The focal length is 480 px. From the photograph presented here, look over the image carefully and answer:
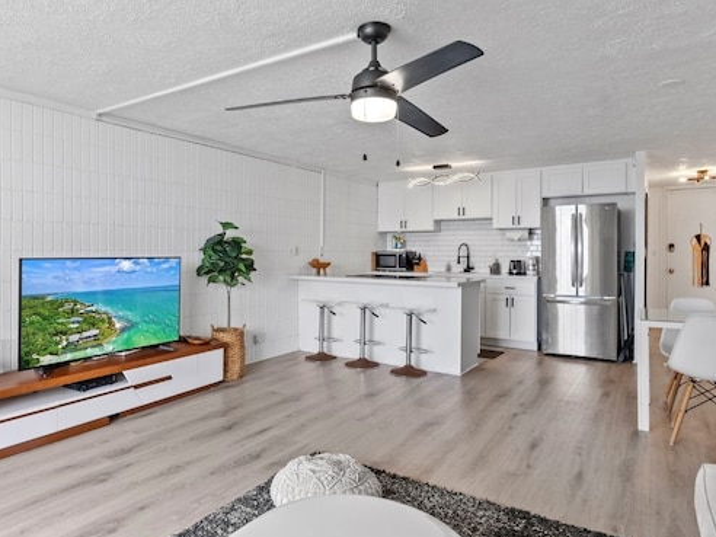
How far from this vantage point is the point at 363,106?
2.30 meters

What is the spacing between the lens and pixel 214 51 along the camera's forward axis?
268 cm

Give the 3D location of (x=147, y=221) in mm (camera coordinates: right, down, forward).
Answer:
(-1920, -425, 4282)

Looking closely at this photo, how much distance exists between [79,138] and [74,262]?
1.07m

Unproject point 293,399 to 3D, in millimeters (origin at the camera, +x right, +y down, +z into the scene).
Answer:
(-561, 1120, 4120)

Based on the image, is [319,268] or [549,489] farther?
[319,268]

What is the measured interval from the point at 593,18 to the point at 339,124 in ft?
7.37

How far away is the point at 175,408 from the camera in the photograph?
12.6ft

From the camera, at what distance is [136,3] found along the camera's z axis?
7.05 ft

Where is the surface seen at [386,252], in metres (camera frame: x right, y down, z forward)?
(0.43, -0.25, 7.67)

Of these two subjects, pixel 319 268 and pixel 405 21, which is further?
pixel 319 268

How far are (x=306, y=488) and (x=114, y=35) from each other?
248 cm

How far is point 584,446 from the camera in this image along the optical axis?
10.7ft

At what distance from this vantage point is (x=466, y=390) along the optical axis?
4511 mm

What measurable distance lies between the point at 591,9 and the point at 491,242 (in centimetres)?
500

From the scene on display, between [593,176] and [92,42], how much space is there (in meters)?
5.62

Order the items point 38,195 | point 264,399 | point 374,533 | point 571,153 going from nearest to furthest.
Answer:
1. point 374,533
2. point 38,195
3. point 264,399
4. point 571,153

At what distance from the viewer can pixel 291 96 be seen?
347 cm

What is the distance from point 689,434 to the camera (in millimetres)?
3519

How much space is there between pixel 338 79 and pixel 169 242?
2363mm

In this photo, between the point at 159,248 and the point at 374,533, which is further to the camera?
the point at 159,248

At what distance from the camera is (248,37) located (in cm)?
251

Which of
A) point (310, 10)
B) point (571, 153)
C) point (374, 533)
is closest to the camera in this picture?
point (374, 533)
